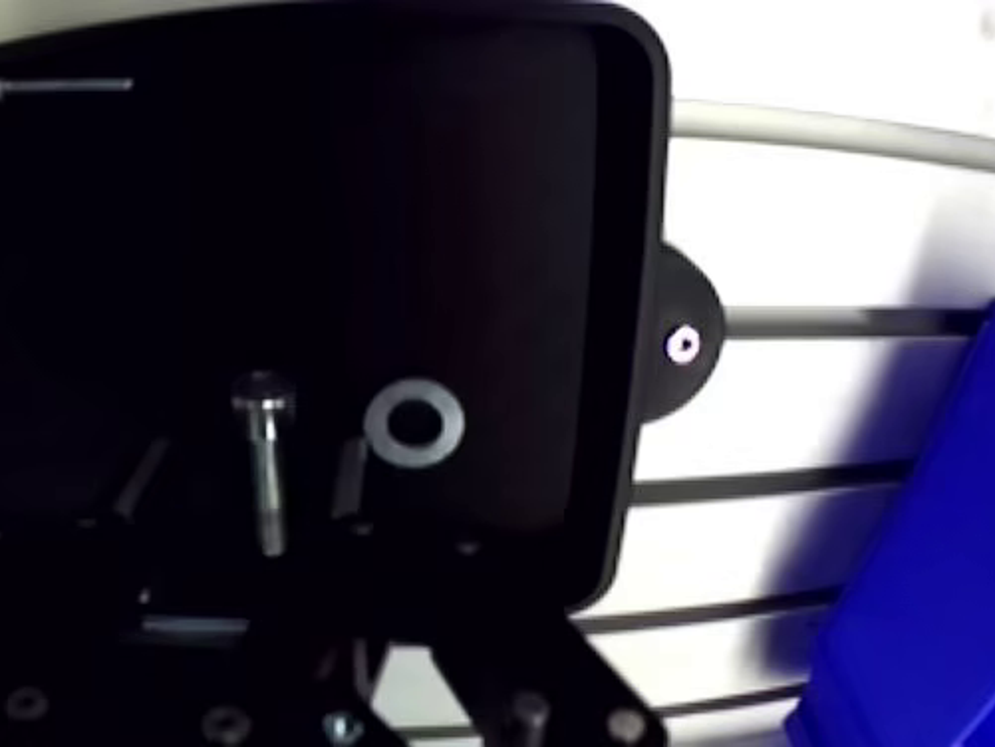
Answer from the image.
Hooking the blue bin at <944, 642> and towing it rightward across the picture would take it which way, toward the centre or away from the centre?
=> Away from the centre.
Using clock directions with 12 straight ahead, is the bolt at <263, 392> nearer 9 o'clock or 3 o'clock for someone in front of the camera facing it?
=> 3 o'clock.
